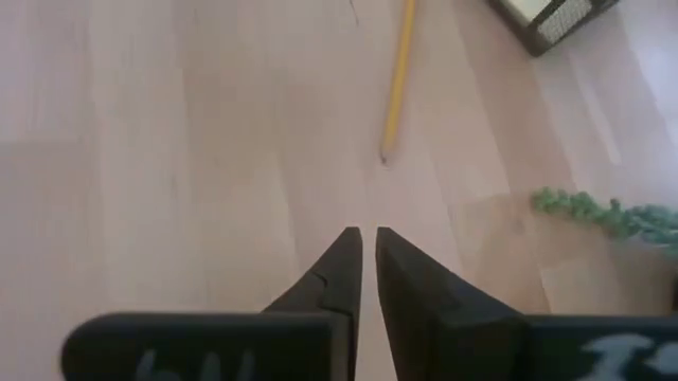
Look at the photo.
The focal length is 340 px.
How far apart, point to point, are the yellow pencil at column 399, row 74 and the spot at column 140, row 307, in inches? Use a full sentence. The direct distance between the yellow pencil at column 399, row 74 and the spot at column 140, row 307 works out to 8 in.
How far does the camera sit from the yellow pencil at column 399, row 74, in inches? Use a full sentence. The z-distance from the camera to the yellow pencil at column 399, row 74 is 9 in.
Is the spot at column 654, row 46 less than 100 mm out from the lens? No.
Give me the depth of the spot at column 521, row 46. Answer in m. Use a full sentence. Looking through the camera, the spot at column 521, row 46 is about 0.25 m away.
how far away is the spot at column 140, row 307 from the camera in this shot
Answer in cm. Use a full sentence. The spot at column 140, row 307 is at a depth of 17 cm.
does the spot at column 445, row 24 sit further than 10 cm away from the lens Yes.
